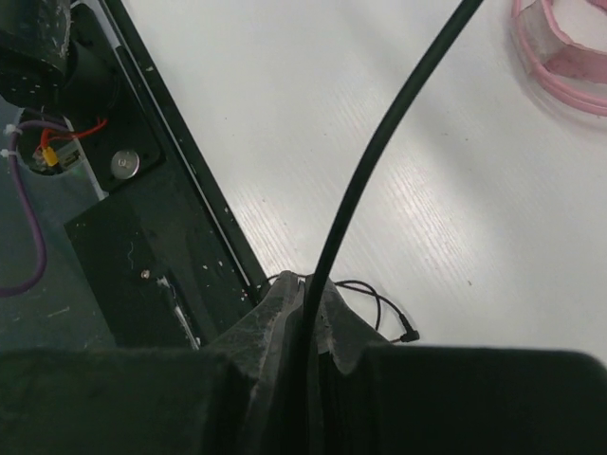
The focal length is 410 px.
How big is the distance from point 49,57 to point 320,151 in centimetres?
21.7

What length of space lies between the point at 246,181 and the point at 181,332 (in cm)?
14.7

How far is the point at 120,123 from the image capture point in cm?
39.6

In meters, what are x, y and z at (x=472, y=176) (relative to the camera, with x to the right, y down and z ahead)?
(0.140, -0.042, 0.335)

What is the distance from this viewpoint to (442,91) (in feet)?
1.141

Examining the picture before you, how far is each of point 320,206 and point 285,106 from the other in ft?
0.324

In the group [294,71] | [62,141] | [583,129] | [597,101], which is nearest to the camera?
[597,101]

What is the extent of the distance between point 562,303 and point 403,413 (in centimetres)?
33.9

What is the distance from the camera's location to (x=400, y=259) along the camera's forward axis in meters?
0.339

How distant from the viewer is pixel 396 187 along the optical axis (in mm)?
347

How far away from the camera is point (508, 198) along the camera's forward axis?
0.327 metres

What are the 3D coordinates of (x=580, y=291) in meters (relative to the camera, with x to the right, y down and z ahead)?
(0.214, 0.049, 0.309)

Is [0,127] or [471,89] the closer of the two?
[471,89]

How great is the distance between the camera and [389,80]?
1.176ft

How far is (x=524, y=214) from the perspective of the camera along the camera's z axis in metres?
0.324

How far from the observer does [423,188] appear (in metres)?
0.342

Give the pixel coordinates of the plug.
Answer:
[408,335]

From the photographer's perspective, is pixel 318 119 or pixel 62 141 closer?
pixel 318 119
